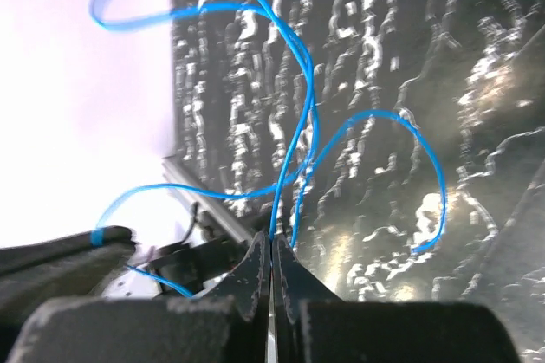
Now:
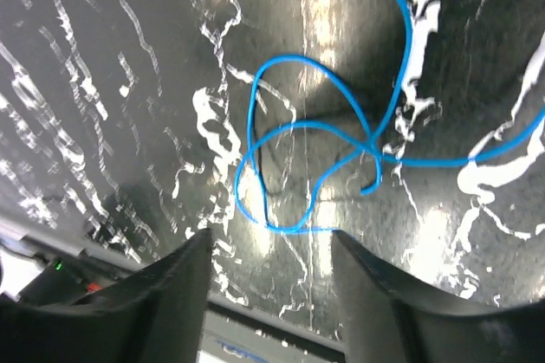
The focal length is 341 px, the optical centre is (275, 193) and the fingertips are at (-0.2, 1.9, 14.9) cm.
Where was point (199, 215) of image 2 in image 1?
[376, 259]
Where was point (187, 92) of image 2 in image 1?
[424, 190]
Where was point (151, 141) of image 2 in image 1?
[374, 202]
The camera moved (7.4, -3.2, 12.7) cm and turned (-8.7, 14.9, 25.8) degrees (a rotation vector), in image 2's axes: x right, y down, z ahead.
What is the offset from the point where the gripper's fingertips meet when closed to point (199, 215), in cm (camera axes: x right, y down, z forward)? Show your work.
Match in image 1: (376, 259)
Lens distortion: small
Without the rotation = (376, 259) rotated by (8.7, -14.9, -25.8) degrees = (293, 178)
Parallax in x = 293 - 199 = 94 px
Pixels from centre = 293 - 275 = 18 px
Depth = (focal length × move right - pixels from centre × move ahead) / parallax = (341 × 7.4 - 18 × 12.7) / 94 = (2523.4 - 228.6) / 94 = 2294.8 / 94 = 24.4 cm
Right of the camera = (x - centre x) × depth / focal length = (199 - 275) × 24.4 / 341 = -5.4 cm
Down from the camera = (y - centre y) × depth / focal length = (215 - 193) × 24.4 / 341 = 1.6 cm
From the fingertips = (right, down, depth) - fingertips = (-5.4, 1.6, 24.4) - (-0.2, 1.9, 14.9) = (-5.2, -0.3, 9.5) cm
Would closing now pinch that exact spot? no
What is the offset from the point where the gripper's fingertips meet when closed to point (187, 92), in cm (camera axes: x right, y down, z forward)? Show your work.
Match in image 1: (424, 190)
Lens distortion: small
Without the rotation = (424, 190) rotated by (8.7, -14.9, -25.8) degrees = (306, 98)
Parallax in x = 306 - 187 = 119 px
Pixels from centre = 306 - 275 = 31 px
Depth = (focal length × move right - pixels from centre × move ahead) / parallax = (341 × 7.4 - 31 × 12.7) / 119 = (2523.4 - 393.7) / 119 = 2129.7 / 119 = 17.9 cm
Right of the camera = (x - centre x) × depth / focal length = (187 - 275) × 17.9 / 341 = -4.6 cm
Down from the camera = (y - centre y) × depth / focal length = (92 - 193) × 17.9 / 341 = -5.3 cm
From the fingertips = (right, down, depth) - fingertips = (-4.6, -5.3, 17.9) - (-0.2, 1.9, 14.9) = (-4.4, -7.2, 3.0) cm
Would closing now pinch that exact spot? no
